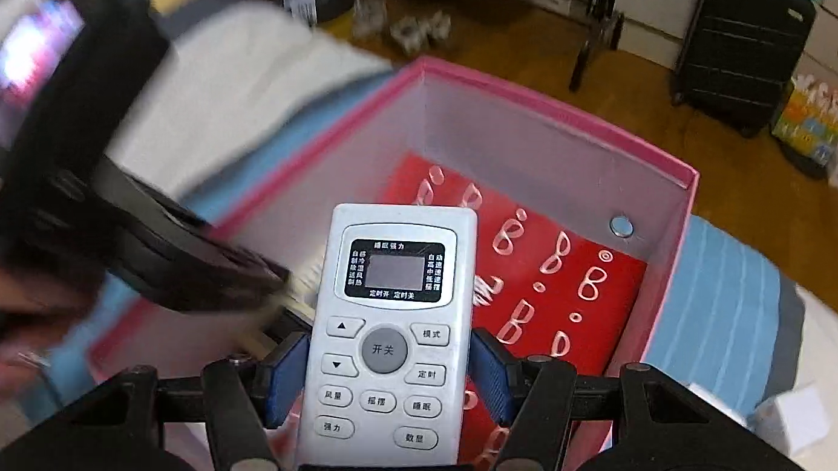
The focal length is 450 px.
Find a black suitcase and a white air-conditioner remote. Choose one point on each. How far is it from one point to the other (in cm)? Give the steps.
Black suitcase: at (738, 42), depth ~ 89.6 cm
White air-conditioner remote: at (392, 334), depth ~ 12.2 cm
Gap across the image ~ 113.0 cm
Depth gap = 89.6 - 12.2 = 77.4 cm
Total distance = sqrt(gap across the image**2 + depth gap**2) = sqrt(113.0**2 + 77.4**2) = 137.0 cm
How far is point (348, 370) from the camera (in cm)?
11.9
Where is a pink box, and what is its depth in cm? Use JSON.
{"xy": [544, 121], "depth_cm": 27.2}
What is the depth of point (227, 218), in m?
0.23
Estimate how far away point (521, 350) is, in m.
0.25
